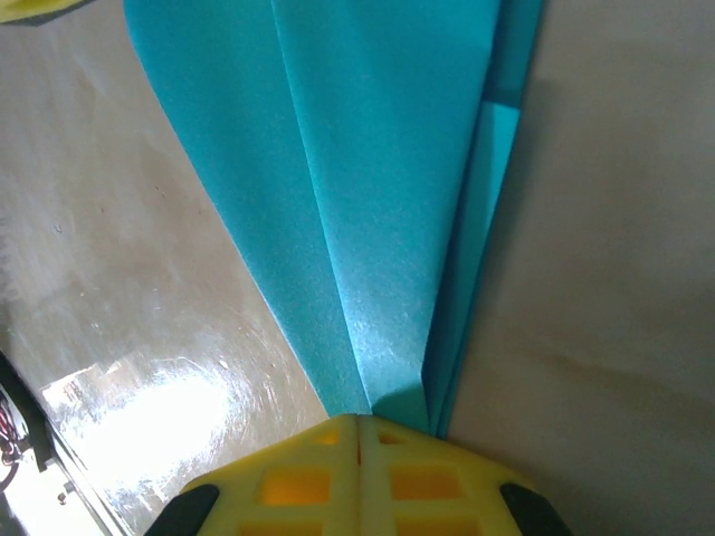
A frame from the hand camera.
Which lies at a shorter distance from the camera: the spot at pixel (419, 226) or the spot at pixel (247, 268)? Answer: the spot at pixel (419, 226)
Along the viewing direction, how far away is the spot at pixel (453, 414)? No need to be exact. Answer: 3 inches
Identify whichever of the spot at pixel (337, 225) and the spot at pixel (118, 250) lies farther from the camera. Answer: the spot at pixel (118, 250)
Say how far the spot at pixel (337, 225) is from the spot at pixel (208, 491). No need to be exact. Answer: 2 inches
